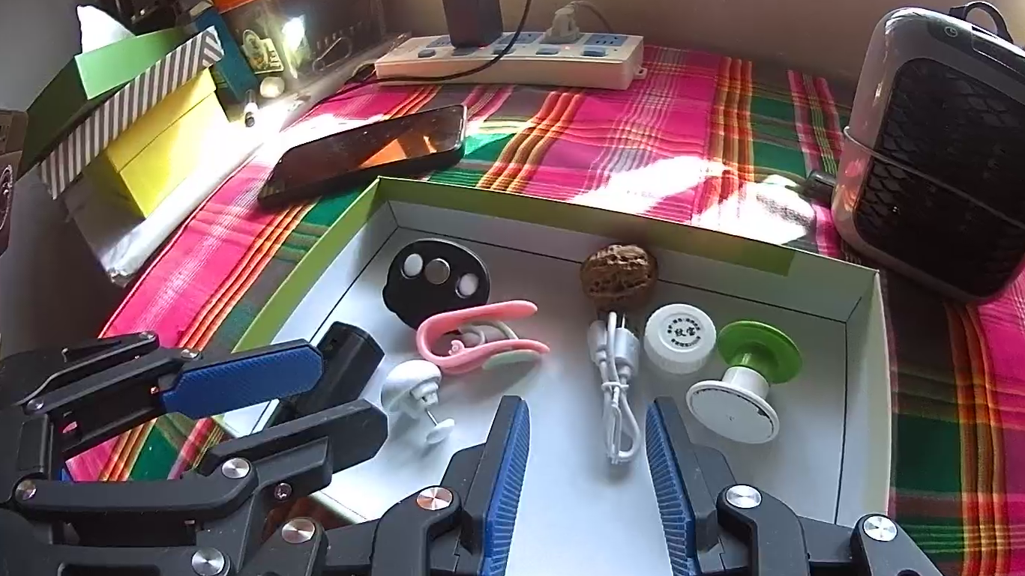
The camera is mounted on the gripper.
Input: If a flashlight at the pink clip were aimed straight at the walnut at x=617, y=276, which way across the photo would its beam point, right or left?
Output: Right
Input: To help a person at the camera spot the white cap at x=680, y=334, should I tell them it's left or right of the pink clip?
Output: Right
